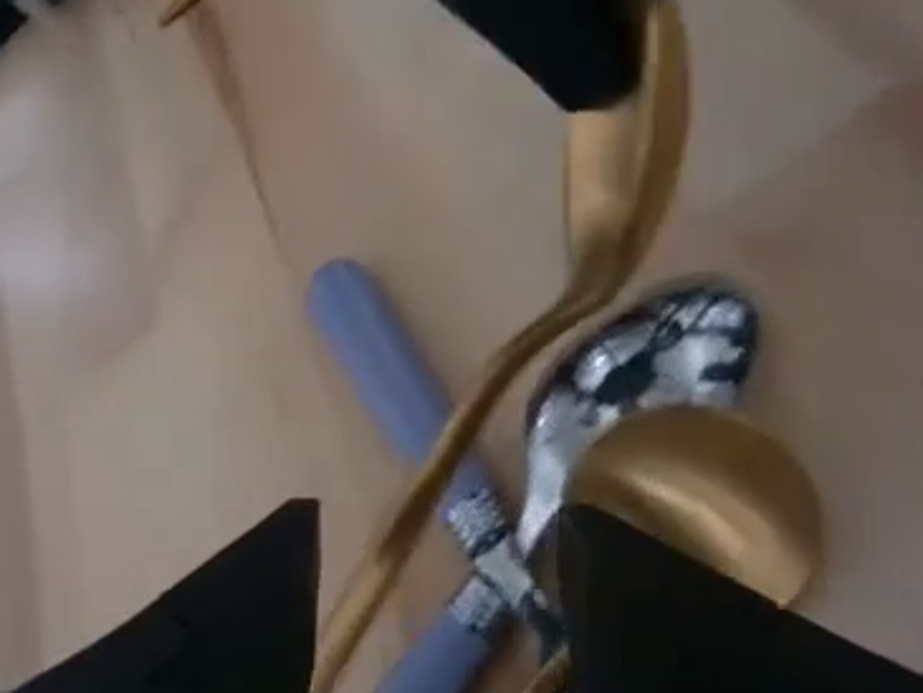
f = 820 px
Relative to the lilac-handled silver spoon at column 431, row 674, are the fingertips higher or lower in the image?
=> The fingertips are higher in the image.
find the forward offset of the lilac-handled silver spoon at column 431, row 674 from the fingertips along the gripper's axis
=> The lilac-handled silver spoon at column 431, row 674 is 1.3 inches ahead.
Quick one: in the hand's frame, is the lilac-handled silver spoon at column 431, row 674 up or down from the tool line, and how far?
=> Move the gripper 1.8 inches down.
